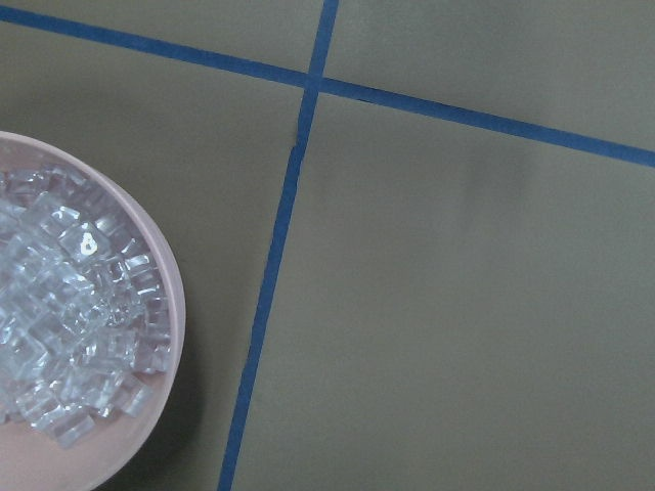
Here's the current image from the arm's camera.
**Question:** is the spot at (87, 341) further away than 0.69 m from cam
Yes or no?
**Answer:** No

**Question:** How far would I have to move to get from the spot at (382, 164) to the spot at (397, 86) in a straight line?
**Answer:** About 0.053 m

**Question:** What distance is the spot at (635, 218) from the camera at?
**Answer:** About 0.327 m

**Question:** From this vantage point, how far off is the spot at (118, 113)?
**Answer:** About 0.325 m

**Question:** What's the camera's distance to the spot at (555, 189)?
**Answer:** About 0.326 m

